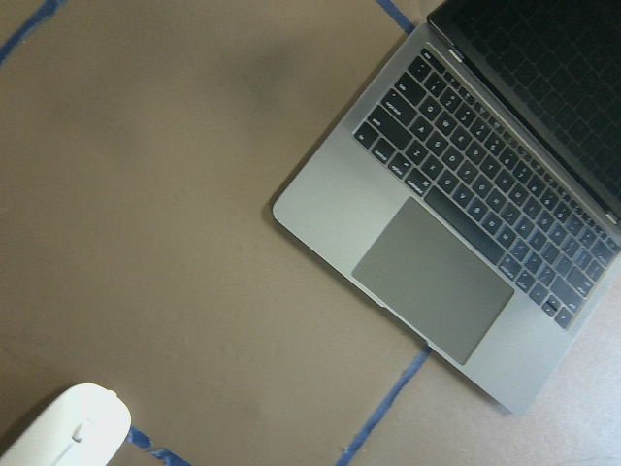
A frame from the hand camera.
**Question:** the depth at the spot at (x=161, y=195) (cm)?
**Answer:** 34.2

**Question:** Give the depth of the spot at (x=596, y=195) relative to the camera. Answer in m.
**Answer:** 0.435

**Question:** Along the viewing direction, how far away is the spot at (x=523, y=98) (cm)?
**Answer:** 41.3

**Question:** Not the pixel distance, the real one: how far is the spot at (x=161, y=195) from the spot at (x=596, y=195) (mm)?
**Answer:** 400

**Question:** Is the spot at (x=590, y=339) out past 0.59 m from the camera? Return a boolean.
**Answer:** False

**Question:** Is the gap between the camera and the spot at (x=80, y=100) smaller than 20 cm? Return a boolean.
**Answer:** False

